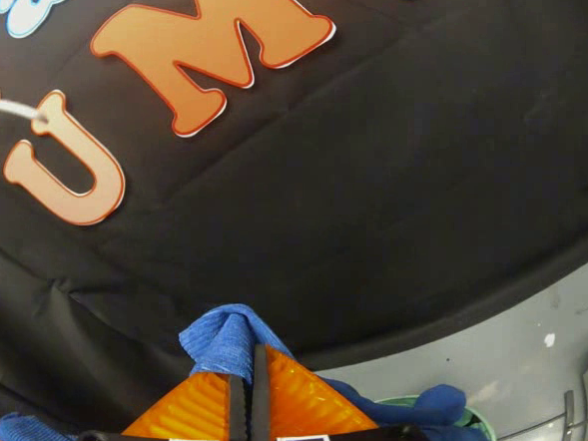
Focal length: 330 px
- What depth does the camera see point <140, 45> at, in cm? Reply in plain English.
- From the lens, point <140, 45> is about 45.4 centimetres away.
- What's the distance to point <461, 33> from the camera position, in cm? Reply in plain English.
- The z-distance from the camera to point <461, 33> is 49.7 centimetres.
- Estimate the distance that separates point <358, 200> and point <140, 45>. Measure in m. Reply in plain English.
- The distance of point <358, 200> from point <140, 45> is about 0.571 metres.
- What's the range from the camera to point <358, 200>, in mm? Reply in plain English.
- In this image, the depth of point <358, 200> is roughly 687 millimetres.
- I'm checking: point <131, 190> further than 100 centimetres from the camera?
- No.
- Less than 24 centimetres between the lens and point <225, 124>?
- No.
